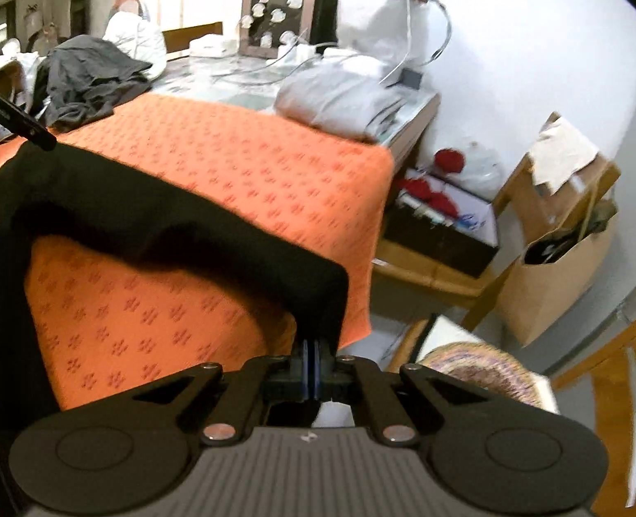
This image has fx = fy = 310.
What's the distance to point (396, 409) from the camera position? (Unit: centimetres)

about 6.3 centimetres

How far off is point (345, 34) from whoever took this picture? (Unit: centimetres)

about 59.7 centimetres

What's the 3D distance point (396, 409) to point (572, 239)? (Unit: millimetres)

about 639 millimetres

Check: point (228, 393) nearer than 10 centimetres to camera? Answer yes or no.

yes

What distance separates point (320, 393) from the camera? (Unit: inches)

about 3.5 inches

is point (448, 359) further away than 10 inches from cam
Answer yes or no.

yes

